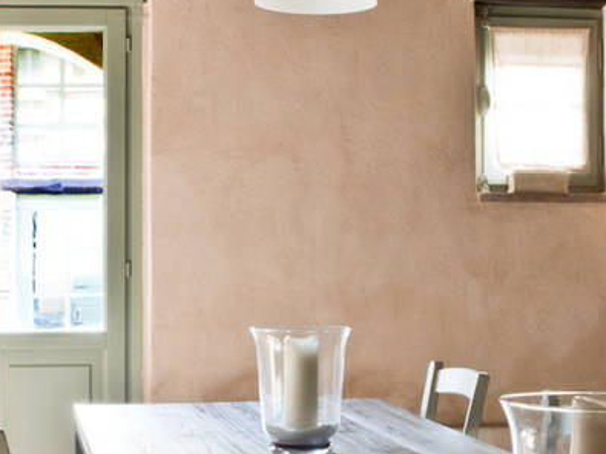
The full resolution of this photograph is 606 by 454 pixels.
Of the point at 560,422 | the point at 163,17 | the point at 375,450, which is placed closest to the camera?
the point at 560,422

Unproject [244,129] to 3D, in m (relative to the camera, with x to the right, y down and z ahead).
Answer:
(-0.22, -0.36, 4.41)

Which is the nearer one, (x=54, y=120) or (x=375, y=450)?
(x=375, y=450)

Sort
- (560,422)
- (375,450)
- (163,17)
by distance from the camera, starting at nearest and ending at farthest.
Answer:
(560,422) → (375,450) → (163,17)

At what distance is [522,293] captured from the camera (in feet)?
15.0

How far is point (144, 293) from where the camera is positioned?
439 centimetres

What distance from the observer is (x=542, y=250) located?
458 cm

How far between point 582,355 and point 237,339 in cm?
134

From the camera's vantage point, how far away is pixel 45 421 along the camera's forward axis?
4378 millimetres

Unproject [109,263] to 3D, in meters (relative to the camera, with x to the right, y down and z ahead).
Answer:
(-0.72, 0.13, 4.43)

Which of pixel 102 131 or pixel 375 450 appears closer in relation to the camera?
pixel 375 450

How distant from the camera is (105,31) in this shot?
444cm

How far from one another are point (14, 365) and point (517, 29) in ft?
7.49

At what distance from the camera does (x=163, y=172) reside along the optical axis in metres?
4.34

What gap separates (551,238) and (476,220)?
302 millimetres

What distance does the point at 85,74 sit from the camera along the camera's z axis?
449 centimetres

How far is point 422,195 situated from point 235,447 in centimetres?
212

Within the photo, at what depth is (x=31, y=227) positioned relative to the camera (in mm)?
4422

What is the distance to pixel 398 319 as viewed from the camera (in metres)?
4.50

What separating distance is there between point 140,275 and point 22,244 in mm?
453

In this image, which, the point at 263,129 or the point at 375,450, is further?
the point at 263,129

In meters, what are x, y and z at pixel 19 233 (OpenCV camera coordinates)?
(-1.05, 0.03, 4.42)

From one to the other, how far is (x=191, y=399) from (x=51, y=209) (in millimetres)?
880
